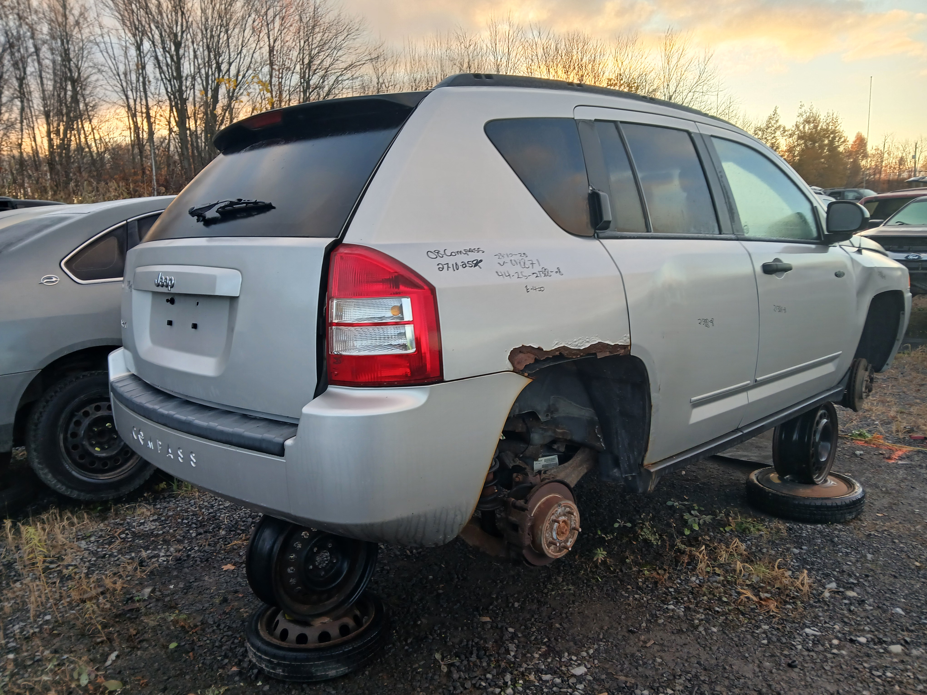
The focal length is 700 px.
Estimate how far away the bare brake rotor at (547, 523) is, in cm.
217.9
